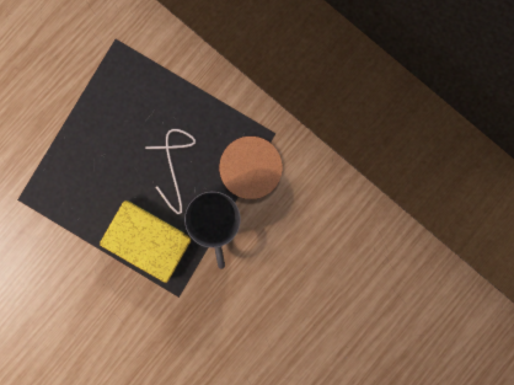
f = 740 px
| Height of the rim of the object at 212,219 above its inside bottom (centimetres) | 9 |
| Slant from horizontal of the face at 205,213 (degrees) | 0 |
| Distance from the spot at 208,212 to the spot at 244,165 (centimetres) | 9 |
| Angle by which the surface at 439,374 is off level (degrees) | 0 |
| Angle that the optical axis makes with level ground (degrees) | 86 |
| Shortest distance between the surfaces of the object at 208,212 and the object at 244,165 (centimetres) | 1 |
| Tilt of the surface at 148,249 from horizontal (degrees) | 0 |
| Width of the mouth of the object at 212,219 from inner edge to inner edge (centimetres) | 7 |
